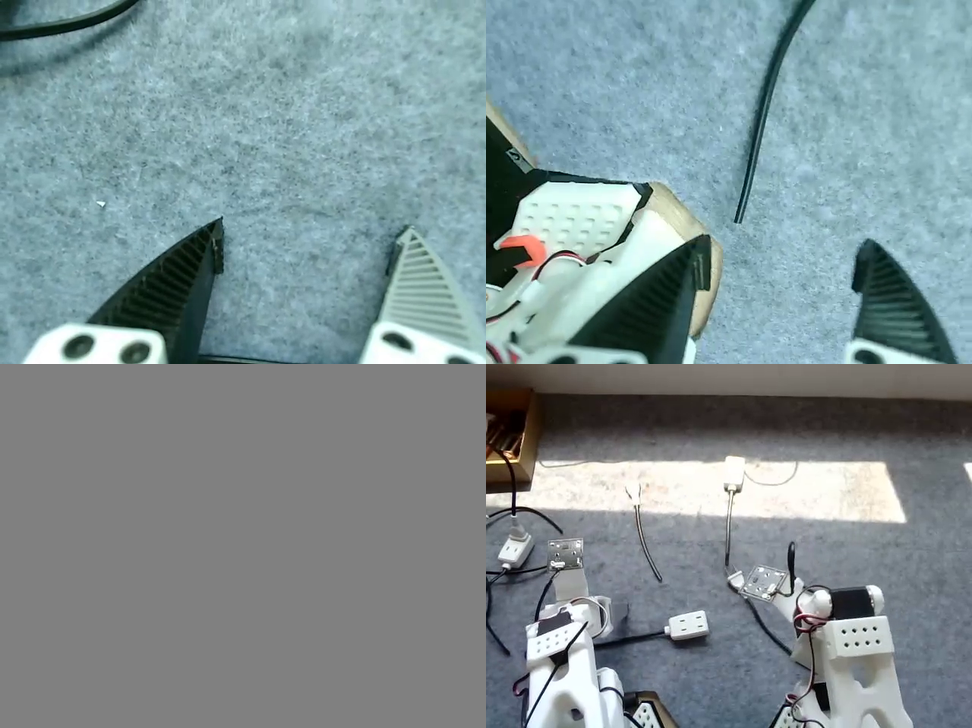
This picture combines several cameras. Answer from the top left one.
Camera-to-spot at pixel [23, 76] range? Measure in millimetres. 128
Give me the difference in range between the spot at pixel [357, 296] and the spot at pixel [134, 326], the first being farther. Measure in millimetres. 38
Would you say the spot at pixel [109, 318] is behind the spot at pixel [69, 234], depth-wise, from the camera's view? True or false? False
What is the distance between the camera and the spot at pixel [127, 256]? Measure in millimetres. 127
How far off is the spot at pixel [49, 16] from whoever took this picture? Measure in millimetres. 125
what is distance between the spot at pixel [49, 16] and the spot at pixel [357, 296]
Measure in millimetres. 149
